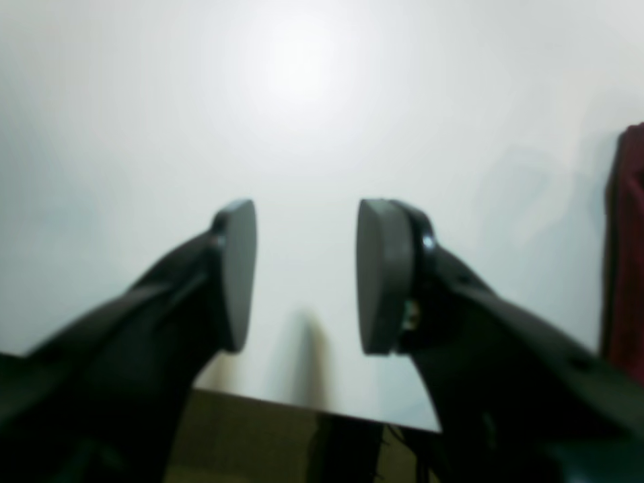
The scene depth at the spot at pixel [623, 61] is 20.6 cm.
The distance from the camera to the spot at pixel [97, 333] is 5.8 cm.
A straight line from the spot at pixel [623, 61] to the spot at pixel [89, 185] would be 28.7 cm long.
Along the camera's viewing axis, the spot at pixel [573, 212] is 19.7 cm out.
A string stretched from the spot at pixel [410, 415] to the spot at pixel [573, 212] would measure 13.6 cm.
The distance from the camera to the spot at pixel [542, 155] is 19.6 cm.
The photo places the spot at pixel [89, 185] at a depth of 16.4 cm.
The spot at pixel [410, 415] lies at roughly 18.0 cm from the camera.
